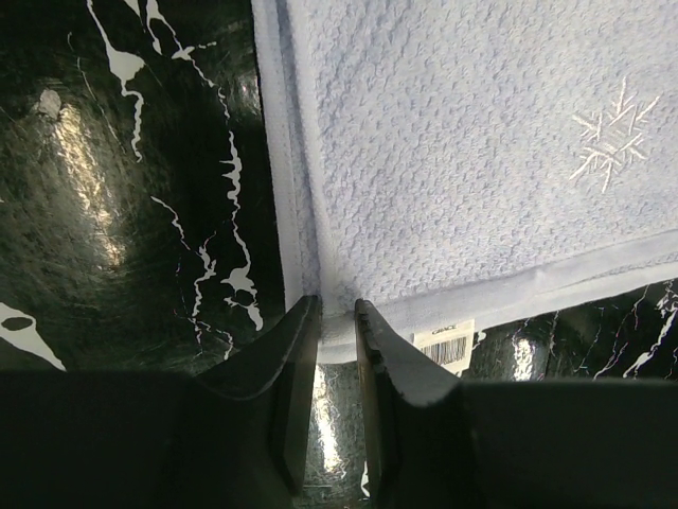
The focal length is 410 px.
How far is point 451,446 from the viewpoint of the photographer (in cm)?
4.0

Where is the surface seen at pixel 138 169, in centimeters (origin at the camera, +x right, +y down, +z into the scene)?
(-5.7, -2.5, 11.6)

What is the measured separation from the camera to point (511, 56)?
13.7cm

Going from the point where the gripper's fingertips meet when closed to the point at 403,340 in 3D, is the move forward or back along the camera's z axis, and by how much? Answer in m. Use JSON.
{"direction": "back", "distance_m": 0.047}

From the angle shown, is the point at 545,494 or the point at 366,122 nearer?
the point at 545,494

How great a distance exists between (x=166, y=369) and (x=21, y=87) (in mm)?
94

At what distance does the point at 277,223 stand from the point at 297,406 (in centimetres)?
6.0

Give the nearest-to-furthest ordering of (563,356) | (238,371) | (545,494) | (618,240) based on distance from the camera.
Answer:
1. (545,494)
2. (238,371)
3. (618,240)
4. (563,356)

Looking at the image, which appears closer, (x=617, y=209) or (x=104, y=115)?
(x=104, y=115)

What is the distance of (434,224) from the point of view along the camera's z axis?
0.152 meters

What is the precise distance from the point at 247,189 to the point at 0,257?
71 millimetres

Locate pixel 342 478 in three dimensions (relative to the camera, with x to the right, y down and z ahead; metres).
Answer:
(0.001, 0.108, 0.202)

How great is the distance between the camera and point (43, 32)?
9.7cm

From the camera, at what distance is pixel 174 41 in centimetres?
10.6

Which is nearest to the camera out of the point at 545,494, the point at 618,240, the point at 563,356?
the point at 545,494

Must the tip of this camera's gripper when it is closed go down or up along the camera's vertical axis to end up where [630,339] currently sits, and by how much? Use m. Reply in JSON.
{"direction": "down", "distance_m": 0.027}

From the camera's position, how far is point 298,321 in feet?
0.384

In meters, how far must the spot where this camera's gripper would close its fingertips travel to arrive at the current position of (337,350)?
0.020

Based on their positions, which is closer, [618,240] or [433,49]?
[433,49]

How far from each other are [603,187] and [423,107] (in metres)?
0.093

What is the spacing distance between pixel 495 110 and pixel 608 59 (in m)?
0.049

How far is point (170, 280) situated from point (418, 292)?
0.090m

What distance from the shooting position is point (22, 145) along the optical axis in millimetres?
105

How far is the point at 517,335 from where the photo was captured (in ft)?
0.655

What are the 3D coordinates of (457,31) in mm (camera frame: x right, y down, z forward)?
(37, -71, 128)

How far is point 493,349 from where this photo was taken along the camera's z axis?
19.8 cm

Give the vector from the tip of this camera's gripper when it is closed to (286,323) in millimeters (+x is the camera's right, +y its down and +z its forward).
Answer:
(-13, -1, -35)
